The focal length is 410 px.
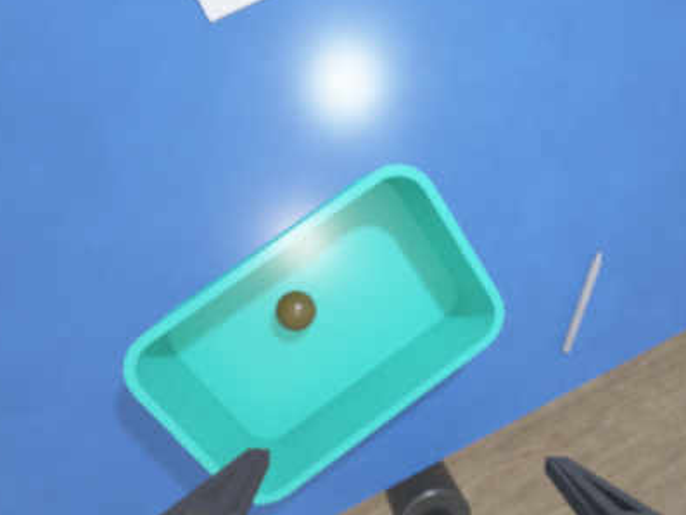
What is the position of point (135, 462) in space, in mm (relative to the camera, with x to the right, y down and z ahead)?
(-209, 208, 418)

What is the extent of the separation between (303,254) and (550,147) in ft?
0.94

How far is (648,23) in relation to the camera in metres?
0.42

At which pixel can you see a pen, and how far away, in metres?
(581,303), 0.448 metres

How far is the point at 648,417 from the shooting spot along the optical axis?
1.34 meters

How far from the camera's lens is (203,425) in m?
0.36

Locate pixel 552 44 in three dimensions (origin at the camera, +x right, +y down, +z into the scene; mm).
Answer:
(216, -219, 415)

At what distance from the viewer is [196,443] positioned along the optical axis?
1.087 ft

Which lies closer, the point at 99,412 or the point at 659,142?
the point at 99,412

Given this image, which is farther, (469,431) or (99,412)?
(469,431)

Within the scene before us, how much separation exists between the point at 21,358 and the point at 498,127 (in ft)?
1.68

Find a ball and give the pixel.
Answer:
(296, 310)

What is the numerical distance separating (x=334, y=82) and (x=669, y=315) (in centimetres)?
48.5

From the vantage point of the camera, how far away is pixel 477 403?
0.46m

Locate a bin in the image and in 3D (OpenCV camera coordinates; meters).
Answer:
(351, 346), at (0.010, 0.095, 0.426)

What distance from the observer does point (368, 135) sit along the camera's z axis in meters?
0.41

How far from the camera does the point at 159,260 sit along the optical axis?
39.7 cm

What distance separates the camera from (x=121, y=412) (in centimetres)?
41.0

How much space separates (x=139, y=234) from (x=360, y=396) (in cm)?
25.9
